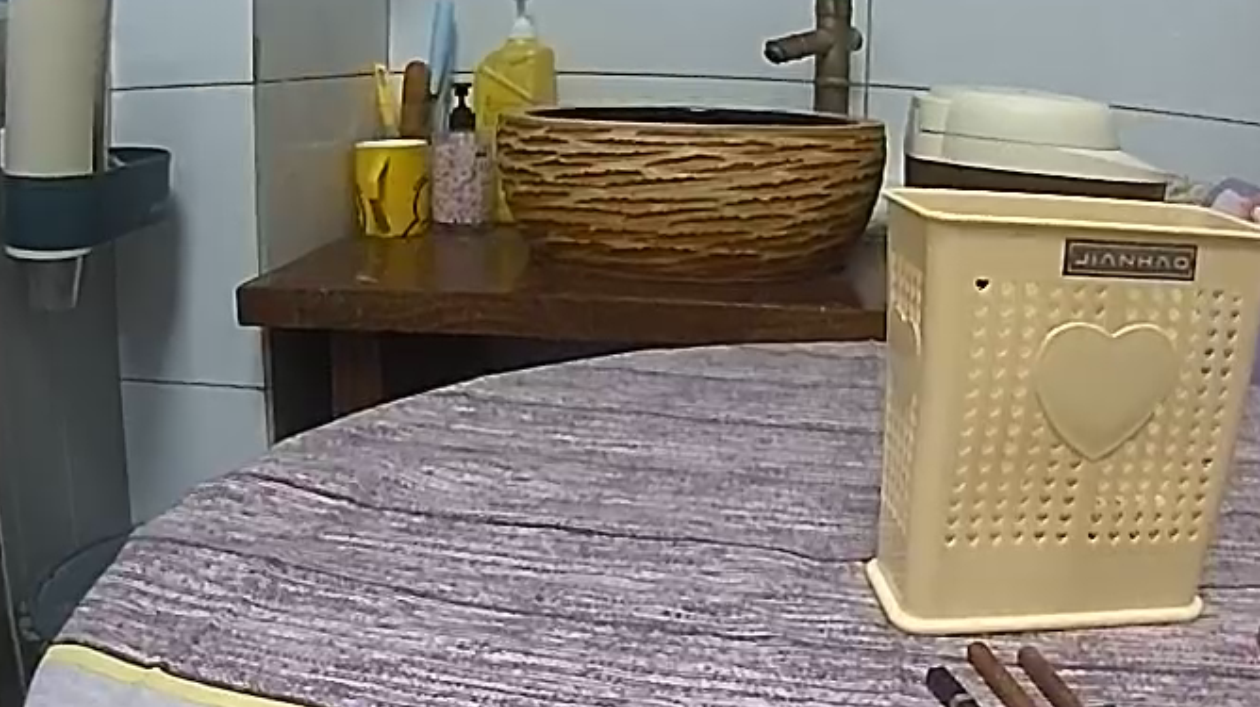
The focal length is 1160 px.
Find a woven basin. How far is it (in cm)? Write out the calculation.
Position in the image: (623, 189)
Opposite edges: (687, 274), (693, 108)
Span in the image = √((693 − 687)² + (274 − 108)²) = 166 px
Real span ≈ 14.7 cm
Distance = focal length × real span / span in the image = 1160 × 14.7 / 166 = 102.7 cm
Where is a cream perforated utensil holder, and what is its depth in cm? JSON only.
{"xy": [1072, 351], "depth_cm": 37.5}
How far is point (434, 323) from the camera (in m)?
1.014
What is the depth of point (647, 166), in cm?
98.2
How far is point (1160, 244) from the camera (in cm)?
36.3
